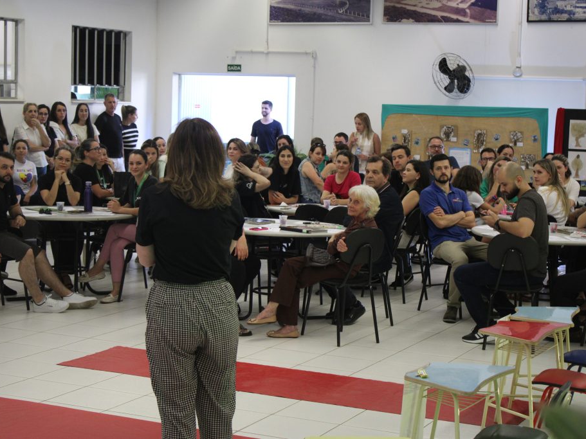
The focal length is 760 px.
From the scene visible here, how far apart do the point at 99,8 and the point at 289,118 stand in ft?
11.4

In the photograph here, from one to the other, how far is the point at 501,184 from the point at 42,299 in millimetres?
3678

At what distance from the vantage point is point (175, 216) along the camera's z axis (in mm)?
2650

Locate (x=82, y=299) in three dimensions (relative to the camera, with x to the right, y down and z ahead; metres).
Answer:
(-1.74, 0.67, 6.32)

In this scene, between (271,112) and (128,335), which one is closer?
(128,335)

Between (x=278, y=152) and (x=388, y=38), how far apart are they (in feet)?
15.9

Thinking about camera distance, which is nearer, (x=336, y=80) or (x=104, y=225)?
(x=104, y=225)

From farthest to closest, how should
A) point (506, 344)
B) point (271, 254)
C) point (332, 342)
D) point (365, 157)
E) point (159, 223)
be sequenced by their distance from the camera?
point (365, 157), point (271, 254), point (332, 342), point (506, 344), point (159, 223)

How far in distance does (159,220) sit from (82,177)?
16.9 feet

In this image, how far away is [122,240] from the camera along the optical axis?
22.1 feet

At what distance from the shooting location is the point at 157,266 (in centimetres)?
274

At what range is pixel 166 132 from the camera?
13.5 meters

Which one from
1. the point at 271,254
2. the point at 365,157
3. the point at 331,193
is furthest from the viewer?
the point at 365,157

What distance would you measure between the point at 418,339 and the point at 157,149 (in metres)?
3.29

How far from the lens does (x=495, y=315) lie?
6054 mm

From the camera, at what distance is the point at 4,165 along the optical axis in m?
6.04

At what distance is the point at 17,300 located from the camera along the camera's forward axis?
6.50 metres

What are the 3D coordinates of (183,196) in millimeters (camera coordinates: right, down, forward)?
(-377, -79, 2612)

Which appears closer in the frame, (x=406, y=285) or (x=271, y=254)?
(x=271, y=254)

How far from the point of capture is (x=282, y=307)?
5609 mm

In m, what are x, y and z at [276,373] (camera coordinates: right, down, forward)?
(-0.10, 0.94, 4.66)

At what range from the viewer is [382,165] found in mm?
6085

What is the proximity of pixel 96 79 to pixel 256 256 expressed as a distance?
268 inches
